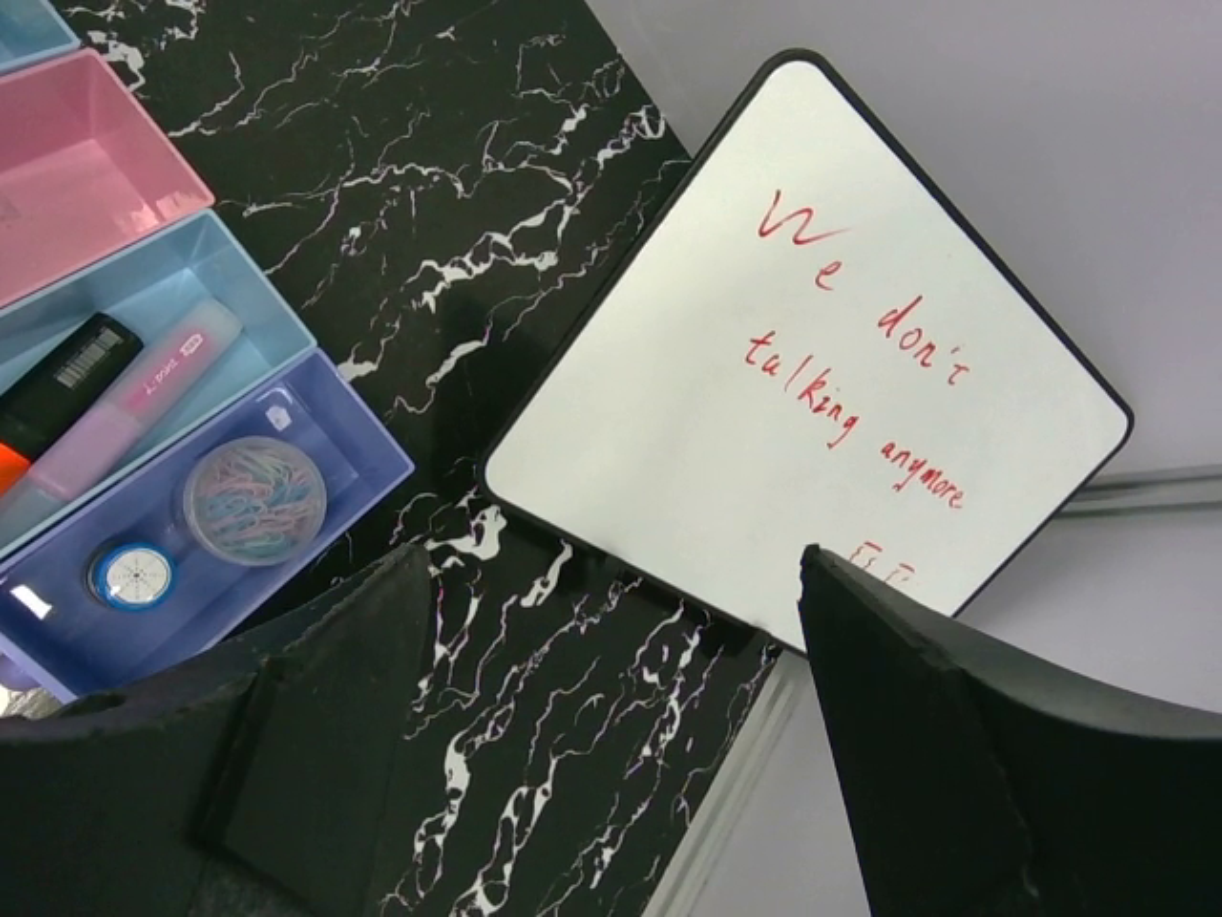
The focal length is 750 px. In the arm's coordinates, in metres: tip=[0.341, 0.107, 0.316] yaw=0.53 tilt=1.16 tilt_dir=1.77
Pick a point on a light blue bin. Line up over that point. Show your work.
Light blue bin: at (146, 285)
Spot straight below the gripper: (274, 592)
Error right in the picture ≈ -0.074 m
Error up in the picture ≈ 0.147 m
Picture right, in the arm's axes = (cos(yaw), sin(yaw)) = (cos(0.53), sin(0.53)) = (0.863, 0.506)
Picture up, in the arm's axes = (-sin(yaw), cos(yaw)) = (-0.506, 0.863)
Move = error right × picture right + error up × picture up = -0.074 × (0.863, 0.506) + 0.147 × (-0.506, 0.863) = (-0.138, 0.089) m
Target = tip + move = (0.341, 0.107) + (-0.138, 0.089) = (0.203, 0.196) m
Distance to move = √((-0.138)² + 0.089²) = 0.164 m
Lined up already (within 0.02 m)? 0.164 ≥ 0.02, so no
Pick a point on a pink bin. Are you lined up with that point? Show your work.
Pink bin: at (96, 180)
Spot straight below the gripper: (274, 592)
Error right in the picture ≈ -0.098 m
Error up in the picture ≈ 0.198 m
Picture right, in the arm's axes = (cos(yaw), sin(yaw)) = (cos(0.53), sin(0.53)) = (0.863, 0.506)
Picture up, in the arm's axes = (-sin(yaw), cos(yaw)) = (-0.506, 0.863)
Move = error right × picture right + error up × picture up = -0.098 × (0.863, 0.506) + 0.198 × (-0.506, 0.863) = (-0.185, 0.121) m
Target = tip + move = (0.341, 0.107) + (-0.185, 0.121) = (0.156, 0.228) m
Distance to move = √((-0.185)² + 0.121²) = 0.221 m
Lined up (within 0.02 m)? 0.221 ≥ 0.02, so no
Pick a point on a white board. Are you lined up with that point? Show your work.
White board: at (812, 363)
Spot straight below the gripper: (274, 592)
Error right in the picture ≈ 0.271 m
Error up in the picture ≈ 0.138 m
Picture right, in the arm's axes = (cos(yaw), sin(yaw)) = (cos(0.53), sin(0.53)) = (0.863, 0.506)
Picture up, in the arm's axes = (-sin(yaw), cos(yaw)) = (-0.506, 0.863)
Move = error right × picture right + error up × picture up = 0.271 × (0.863, 0.506) + 0.138 × (-0.506, 0.863) = (0.164, 0.256) m
Target = tip + move = (0.341, 0.107) + (0.164, 0.256) = (0.505, 0.363) m
Distance to move = √(0.164² + 0.256²) = 0.304 m
Lined up (within 0.02 m)? 0.304 ≥ 0.02, so no
